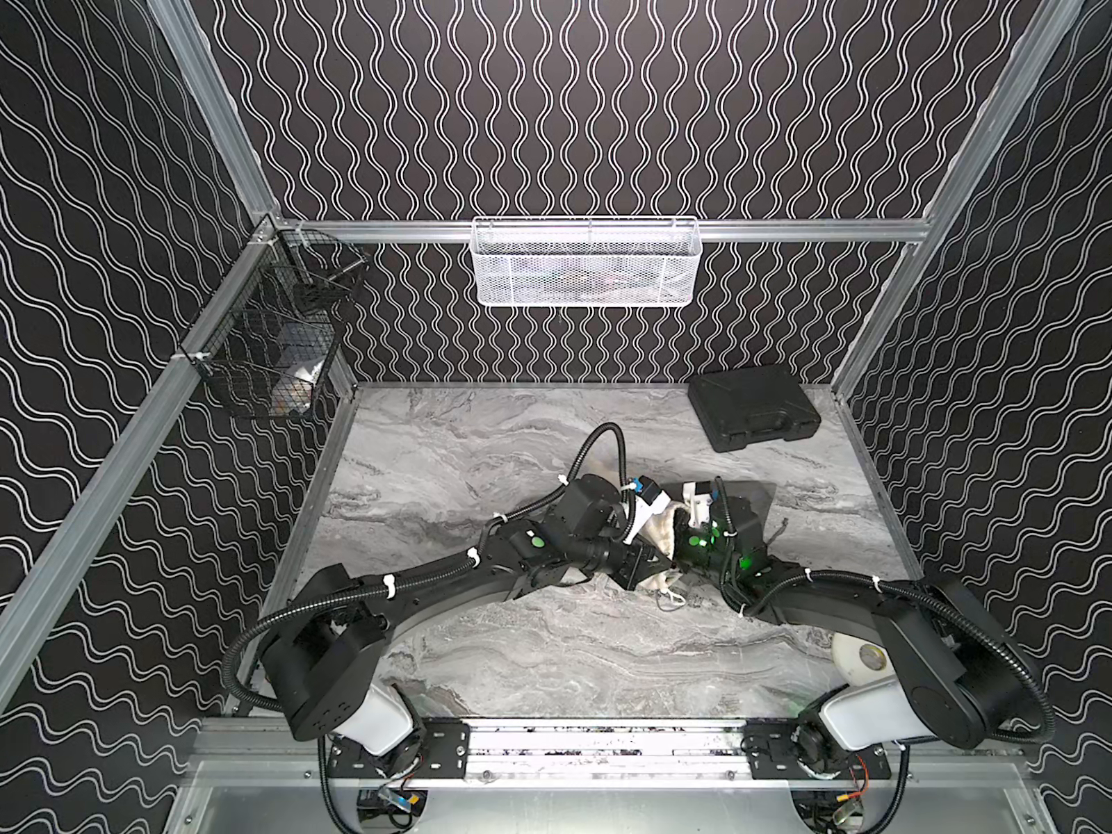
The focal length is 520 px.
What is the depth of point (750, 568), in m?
0.71
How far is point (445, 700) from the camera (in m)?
0.81
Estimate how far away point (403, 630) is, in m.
0.47
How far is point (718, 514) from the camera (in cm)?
71.4
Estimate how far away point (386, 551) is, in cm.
96.6
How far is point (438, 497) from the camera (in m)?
1.04
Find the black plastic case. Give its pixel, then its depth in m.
(734, 409), 1.107 m
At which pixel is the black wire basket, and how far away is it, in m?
(292, 281), 0.979 m
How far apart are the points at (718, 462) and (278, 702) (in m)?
0.88
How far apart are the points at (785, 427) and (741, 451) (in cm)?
10.5
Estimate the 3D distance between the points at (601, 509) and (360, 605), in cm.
28.8
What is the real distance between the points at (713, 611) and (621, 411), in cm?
48.6
